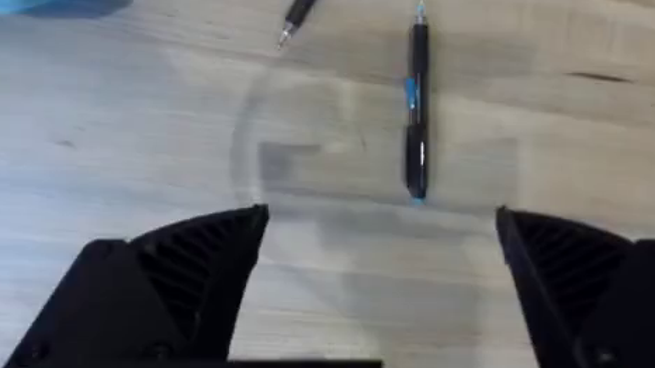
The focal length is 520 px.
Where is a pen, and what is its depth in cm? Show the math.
Location: (418, 82)
Edge pixels: (417, 4), (417, 200)
Apparent size = 200 - 4 = 196 px
True size ≈ 14.1 cm
Distance from the camera = focal length × true size / apparent size = 520 × 14.1 / 196 = 37.4 cm
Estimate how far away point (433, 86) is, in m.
0.379
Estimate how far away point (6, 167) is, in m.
0.346
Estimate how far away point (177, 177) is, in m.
0.364
